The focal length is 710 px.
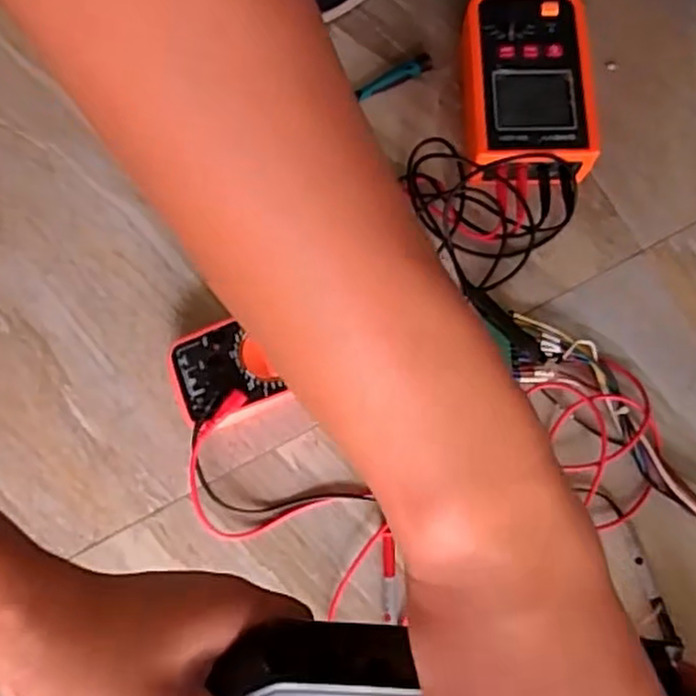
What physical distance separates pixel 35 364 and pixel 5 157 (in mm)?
197

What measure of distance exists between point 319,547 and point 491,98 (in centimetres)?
38.7

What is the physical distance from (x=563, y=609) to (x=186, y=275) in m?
0.447

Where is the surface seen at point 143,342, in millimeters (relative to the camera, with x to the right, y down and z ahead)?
(-169, -6, 600)

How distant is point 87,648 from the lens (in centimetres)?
27.5

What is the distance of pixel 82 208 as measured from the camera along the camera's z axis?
0.629m

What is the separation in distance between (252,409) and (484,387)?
1.189 feet

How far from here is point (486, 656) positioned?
0.225 m

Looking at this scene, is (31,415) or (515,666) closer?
(515,666)

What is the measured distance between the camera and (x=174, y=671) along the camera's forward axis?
277 mm

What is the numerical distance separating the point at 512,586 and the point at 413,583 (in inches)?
1.33

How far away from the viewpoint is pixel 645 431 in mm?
554

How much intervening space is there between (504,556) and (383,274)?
96 mm

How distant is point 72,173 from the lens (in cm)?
63.2

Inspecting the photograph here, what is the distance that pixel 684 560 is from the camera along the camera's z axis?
55.3cm

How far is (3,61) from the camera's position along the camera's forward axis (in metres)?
0.649

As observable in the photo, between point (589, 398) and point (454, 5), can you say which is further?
point (454, 5)

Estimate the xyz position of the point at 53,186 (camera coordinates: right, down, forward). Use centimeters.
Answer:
(-26.0, -14.4, 63.0)

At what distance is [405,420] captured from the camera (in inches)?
8.48

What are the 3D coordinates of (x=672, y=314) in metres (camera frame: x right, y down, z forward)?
(0.272, -0.029, 0.588)

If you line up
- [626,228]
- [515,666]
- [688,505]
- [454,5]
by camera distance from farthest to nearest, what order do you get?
[454,5] > [626,228] > [688,505] > [515,666]

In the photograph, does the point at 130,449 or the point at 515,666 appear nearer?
the point at 515,666

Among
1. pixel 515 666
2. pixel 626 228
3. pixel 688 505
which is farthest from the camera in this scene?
pixel 626 228
